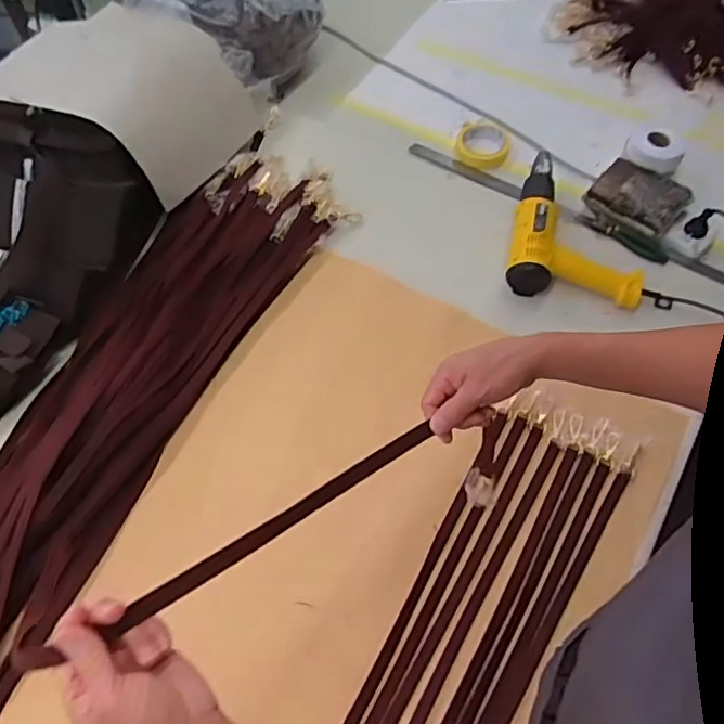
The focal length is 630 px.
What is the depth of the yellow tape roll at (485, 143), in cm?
116.3
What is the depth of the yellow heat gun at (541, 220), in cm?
100.3
